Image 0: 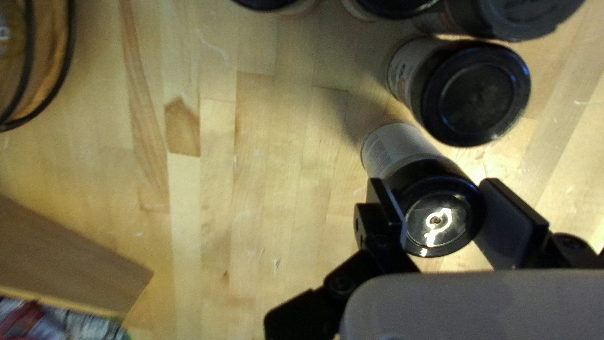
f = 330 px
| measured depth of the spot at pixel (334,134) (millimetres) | 260 |
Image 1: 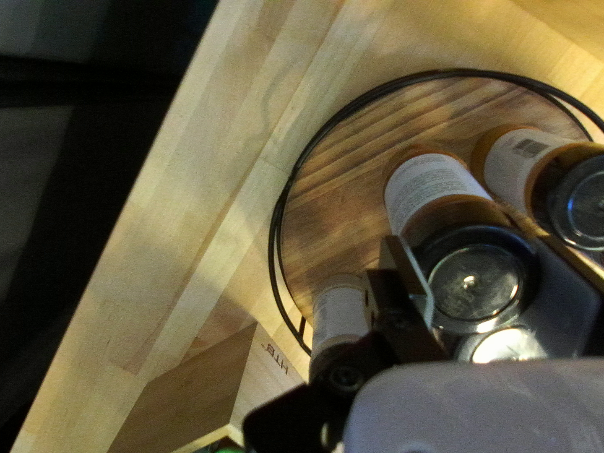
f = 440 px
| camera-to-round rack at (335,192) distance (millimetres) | 308 |
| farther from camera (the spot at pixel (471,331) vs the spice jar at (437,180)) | spice jar at (437,180) |
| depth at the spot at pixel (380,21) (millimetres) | 296 |
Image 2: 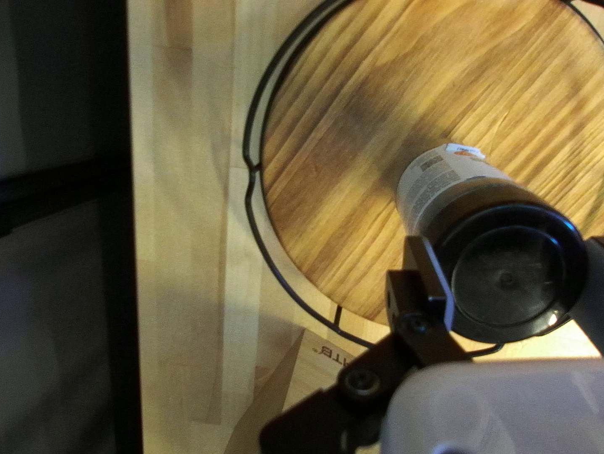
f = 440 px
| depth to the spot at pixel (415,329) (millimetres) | 110 |
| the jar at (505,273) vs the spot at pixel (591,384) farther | jar at (505,273) |
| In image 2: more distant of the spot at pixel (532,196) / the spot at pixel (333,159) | spot at pixel (333,159) |
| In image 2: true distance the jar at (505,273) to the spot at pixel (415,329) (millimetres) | 58 |
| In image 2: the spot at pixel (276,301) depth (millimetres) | 351 |
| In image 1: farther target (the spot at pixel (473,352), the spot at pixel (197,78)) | spot at pixel (197,78) |
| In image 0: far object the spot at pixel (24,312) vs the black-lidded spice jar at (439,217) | spot at pixel (24,312) |
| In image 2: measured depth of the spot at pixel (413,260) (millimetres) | 135 |
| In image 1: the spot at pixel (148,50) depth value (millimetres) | 620 |
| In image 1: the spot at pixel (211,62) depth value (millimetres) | 309 |
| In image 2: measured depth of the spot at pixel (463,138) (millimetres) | 269 |
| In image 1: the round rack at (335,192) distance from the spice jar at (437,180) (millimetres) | 125 |
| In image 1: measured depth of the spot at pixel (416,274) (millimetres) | 129 |
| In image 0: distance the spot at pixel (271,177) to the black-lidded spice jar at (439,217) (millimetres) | 155 |
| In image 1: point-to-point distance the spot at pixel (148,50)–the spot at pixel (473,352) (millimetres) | 600 |
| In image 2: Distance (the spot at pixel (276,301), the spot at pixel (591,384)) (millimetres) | 288 |
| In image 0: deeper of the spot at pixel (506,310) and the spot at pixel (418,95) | spot at pixel (418,95) |
